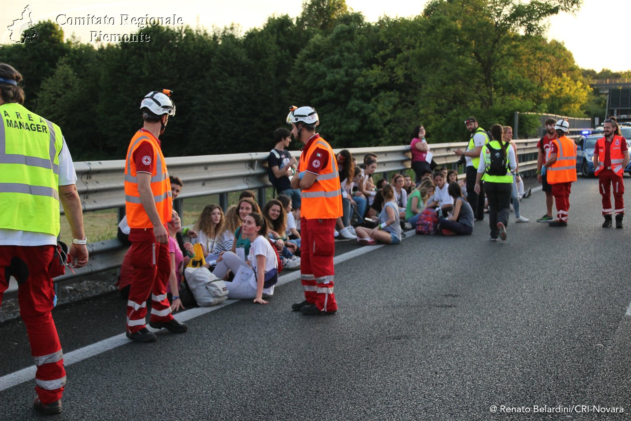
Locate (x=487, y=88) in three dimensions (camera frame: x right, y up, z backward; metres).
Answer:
(7.60, 5.39, -32.75)

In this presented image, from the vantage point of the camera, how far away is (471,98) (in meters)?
33.8

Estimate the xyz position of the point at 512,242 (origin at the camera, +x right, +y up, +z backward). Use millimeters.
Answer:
(2861, -468, -10734)

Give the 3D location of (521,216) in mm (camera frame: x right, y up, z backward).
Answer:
(3838, -110, -13758)

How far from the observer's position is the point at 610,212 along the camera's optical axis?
12.1 meters

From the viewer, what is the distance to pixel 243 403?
429 cm

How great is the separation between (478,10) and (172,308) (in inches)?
1084

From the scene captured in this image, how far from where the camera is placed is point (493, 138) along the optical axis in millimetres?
11594

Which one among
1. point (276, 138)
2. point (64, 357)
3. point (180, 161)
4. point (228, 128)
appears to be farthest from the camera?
point (228, 128)

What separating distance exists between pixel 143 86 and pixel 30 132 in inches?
2595

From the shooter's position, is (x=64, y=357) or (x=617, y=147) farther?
(x=617, y=147)

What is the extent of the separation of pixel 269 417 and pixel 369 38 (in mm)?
56239

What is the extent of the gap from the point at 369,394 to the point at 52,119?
7860 cm

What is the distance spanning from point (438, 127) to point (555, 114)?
533 centimetres

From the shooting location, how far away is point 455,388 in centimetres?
450

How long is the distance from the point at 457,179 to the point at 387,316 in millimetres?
9974

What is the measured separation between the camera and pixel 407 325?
6012 millimetres

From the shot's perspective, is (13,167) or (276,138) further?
(276,138)

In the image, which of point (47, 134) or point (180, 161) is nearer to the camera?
point (47, 134)

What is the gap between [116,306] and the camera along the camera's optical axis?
22.0ft

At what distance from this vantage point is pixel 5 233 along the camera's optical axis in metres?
4.10

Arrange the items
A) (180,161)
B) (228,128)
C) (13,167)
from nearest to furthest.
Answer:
(13,167) → (180,161) → (228,128)

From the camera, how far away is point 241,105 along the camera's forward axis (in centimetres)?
6531
